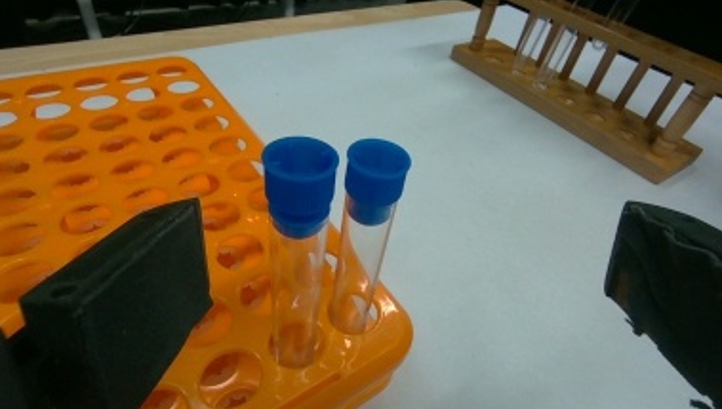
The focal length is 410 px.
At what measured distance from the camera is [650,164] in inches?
12.48

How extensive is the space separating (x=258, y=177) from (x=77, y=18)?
7.034 ft

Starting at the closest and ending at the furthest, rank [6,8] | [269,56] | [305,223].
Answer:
[305,223]
[269,56]
[6,8]

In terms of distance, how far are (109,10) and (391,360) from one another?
2205 mm

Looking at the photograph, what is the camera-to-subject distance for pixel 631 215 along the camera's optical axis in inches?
3.03

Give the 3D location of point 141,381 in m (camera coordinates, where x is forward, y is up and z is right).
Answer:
(0.068, -0.029, -0.036)

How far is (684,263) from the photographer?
67 millimetres

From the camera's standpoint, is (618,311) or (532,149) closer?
(618,311)

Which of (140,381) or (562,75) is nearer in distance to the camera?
(140,381)

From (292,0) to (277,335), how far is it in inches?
74.47

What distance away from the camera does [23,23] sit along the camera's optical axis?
4.307 ft

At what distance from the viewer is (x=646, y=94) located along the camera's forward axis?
444mm

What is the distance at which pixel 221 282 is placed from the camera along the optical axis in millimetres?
151

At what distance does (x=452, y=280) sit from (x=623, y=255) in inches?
5.89

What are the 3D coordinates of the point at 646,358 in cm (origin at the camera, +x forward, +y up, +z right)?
(20.4, -7.7, 14.3)

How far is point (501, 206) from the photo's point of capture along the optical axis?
27.7cm

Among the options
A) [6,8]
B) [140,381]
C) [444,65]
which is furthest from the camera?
[6,8]

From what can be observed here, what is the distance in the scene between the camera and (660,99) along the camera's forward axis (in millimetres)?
346

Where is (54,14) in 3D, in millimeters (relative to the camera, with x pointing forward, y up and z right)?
(1746, 805, -1295)

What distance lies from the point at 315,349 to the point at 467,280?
119 mm

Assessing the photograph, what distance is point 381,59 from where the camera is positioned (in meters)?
0.427

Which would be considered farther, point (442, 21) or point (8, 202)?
point (442, 21)
